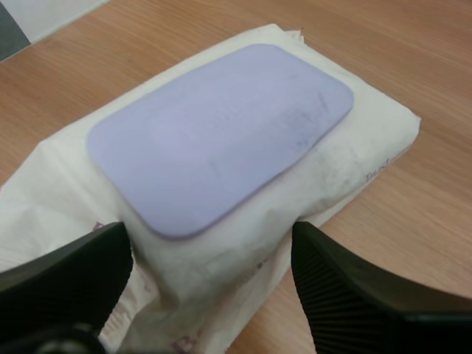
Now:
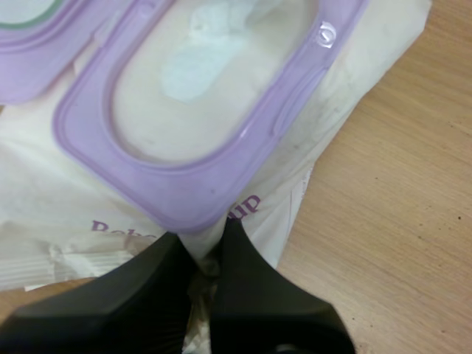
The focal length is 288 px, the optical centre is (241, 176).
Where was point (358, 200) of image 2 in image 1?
hidden
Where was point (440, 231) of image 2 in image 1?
hidden
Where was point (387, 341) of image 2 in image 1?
out of view
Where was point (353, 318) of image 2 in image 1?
out of view
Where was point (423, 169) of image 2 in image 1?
hidden
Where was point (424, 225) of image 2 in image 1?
hidden
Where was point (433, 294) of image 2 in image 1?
out of view
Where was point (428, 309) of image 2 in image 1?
out of view
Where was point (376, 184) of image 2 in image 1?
hidden
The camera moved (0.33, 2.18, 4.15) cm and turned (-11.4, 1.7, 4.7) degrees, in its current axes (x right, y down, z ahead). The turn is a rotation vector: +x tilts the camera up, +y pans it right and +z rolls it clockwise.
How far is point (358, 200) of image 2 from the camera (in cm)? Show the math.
Same point in image 1: hidden, so can't triangulate
Depth ≈ 13.3 cm
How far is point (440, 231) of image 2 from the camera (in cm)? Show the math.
Same point in image 1: hidden, so can't triangulate
Depth ≈ 13.2 cm
